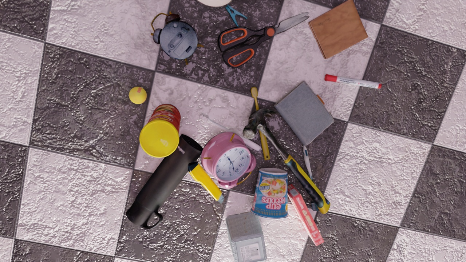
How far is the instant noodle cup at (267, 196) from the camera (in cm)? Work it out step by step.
Edges: (269, 167), (269, 218)
Actual size across the line of sight ≈ 12.6 cm
Size in the image = 218 - 167 = 51 px
Focal length ≈ 330 px
Depth = focal length · actual size / size in the image = 330 · 12.6 / 51 = 81.5 cm
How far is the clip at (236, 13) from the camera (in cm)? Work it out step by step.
Edges: (226, 6), (246, 18)
Actual size across the line of sight ≈ 5.6 cm
Size in the image = √((246 - 226)² + (18 - 6)²) = 23 px
Depth = focal length · actual size / size in the image = 330 · 5.6 / 23 = 80.3 cm
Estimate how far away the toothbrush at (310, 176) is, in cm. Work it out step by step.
Edges: (304, 145), (315, 211)
Actual size across the line of sight ≈ 17.5 cm
Size in the image = √((315 - 304)² + (211 - 145)²) = 67 px
Depth = focal length · actual size / size in the image = 330 · 17.5 / 67 = 86.2 cm
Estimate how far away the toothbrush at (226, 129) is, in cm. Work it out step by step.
Edges: (200, 114), (260, 150)
Actual size across the line of sight ≈ 17.4 cm
Size in the image = √((260 - 200)² + (150 - 114)²) = 70 px
Depth = focal length · actual size / size in the image = 330 · 17.4 / 70 = 82.0 cm
